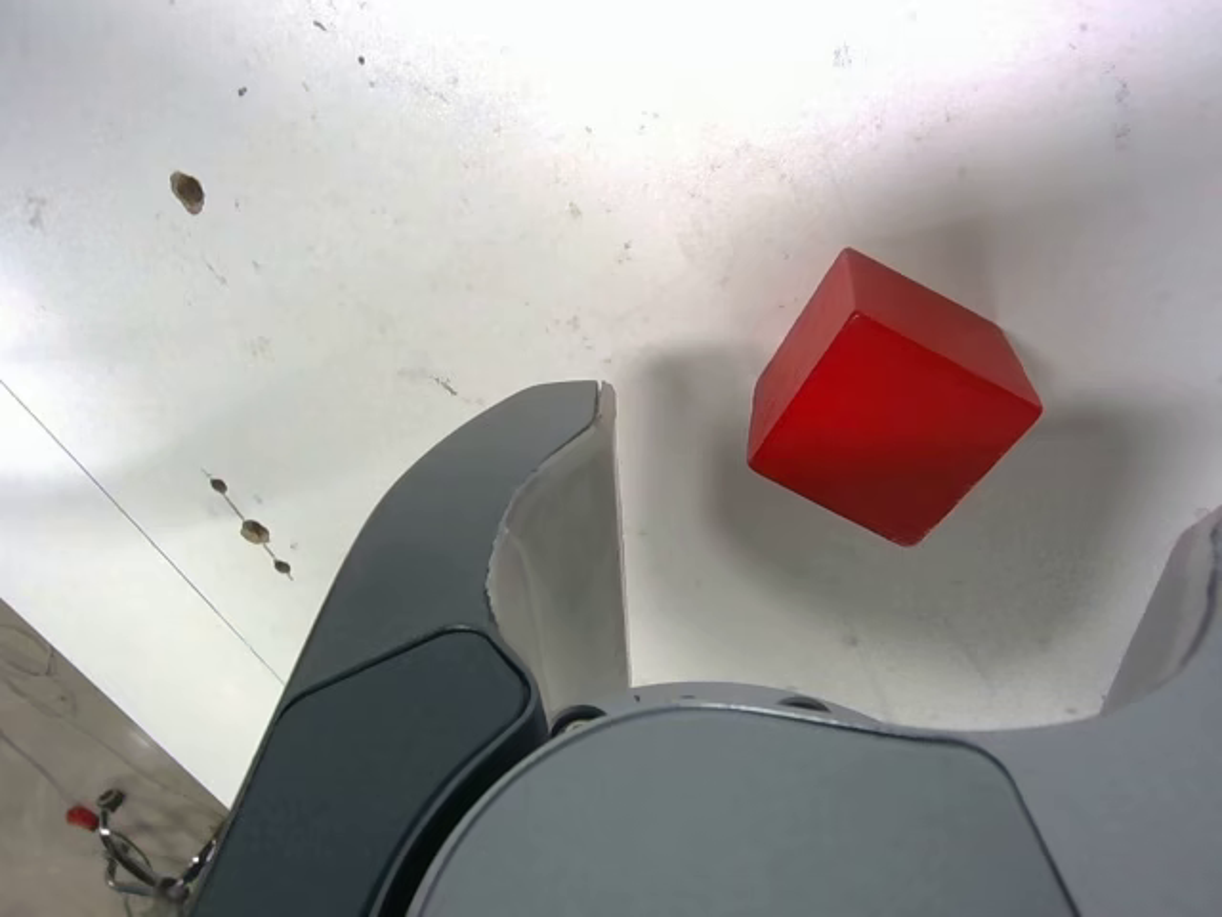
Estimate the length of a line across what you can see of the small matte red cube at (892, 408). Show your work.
Physical size ≈ 5.4 cm
Edges: (836, 513), (951, 299)
Size in pixels = √((951 − 836)² + (513 − 299)²) = 243 px
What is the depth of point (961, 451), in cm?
14.3
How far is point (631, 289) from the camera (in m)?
0.182
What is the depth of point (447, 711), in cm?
6.7
